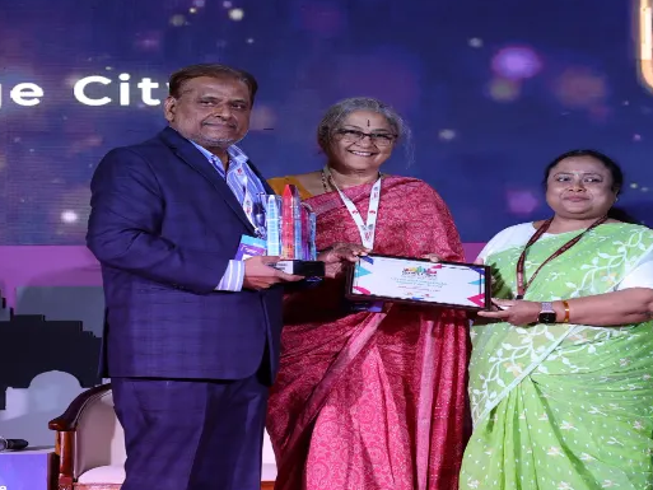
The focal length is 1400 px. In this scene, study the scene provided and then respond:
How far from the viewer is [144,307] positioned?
3.59 meters

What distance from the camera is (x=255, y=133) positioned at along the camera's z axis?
208 inches

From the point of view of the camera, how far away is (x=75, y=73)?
5.39 m

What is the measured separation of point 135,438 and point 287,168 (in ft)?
6.08

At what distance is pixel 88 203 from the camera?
538 cm

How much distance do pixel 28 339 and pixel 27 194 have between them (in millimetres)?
541

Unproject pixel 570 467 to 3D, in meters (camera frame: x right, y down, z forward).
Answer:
(0.67, 0.61, 3.77)

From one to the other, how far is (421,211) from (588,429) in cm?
82

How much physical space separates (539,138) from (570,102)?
0.59ft

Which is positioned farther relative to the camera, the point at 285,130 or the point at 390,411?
the point at 285,130

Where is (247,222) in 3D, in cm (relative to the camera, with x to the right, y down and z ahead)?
(-20, -6, 371)

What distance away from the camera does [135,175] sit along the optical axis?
363 cm

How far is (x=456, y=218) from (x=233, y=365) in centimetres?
176

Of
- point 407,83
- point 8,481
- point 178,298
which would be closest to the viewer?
point 178,298

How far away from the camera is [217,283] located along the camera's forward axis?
354 centimetres

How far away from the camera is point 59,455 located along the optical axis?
4.59 meters

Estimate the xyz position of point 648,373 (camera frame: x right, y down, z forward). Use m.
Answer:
(0.91, 0.37, 3.90)

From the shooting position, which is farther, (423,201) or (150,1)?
(150,1)

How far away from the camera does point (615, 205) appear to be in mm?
5105

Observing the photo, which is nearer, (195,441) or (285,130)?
(195,441)

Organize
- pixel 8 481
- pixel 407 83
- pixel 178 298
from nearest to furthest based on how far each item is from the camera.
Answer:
1. pixel 178 298
2. pixel 8 481
3. pixel 407 83

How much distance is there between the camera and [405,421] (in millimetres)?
3988

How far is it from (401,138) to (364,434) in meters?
1.21
